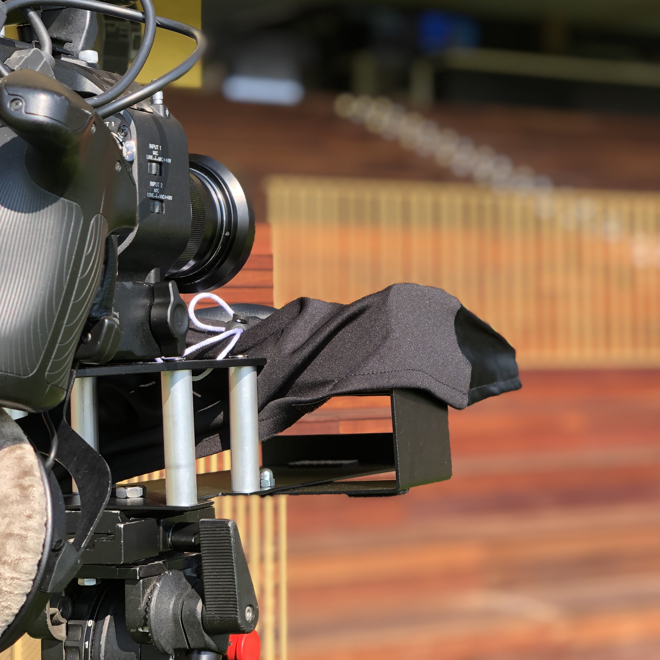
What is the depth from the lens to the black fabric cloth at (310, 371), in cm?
83.1
